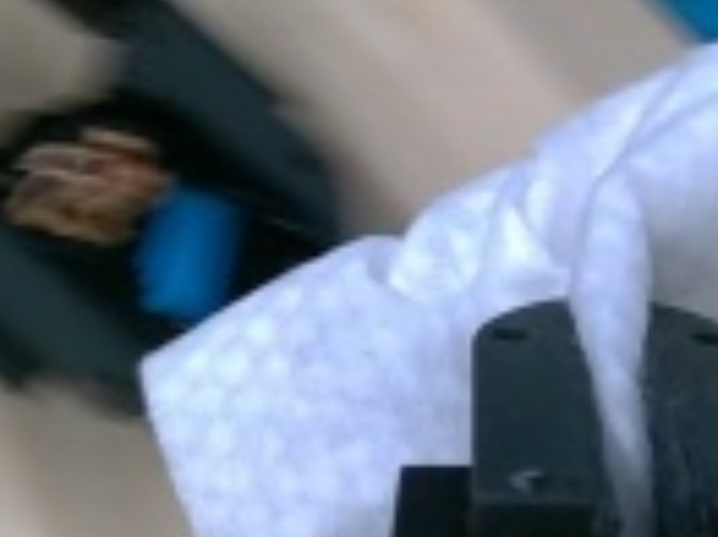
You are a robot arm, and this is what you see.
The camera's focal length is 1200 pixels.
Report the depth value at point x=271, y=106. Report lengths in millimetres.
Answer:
160
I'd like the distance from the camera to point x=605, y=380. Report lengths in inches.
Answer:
3.7
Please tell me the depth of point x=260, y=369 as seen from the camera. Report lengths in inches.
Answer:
4.3
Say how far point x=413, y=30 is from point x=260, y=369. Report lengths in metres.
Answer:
0.152
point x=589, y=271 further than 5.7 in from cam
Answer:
No
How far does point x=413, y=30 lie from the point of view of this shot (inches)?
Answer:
9.7
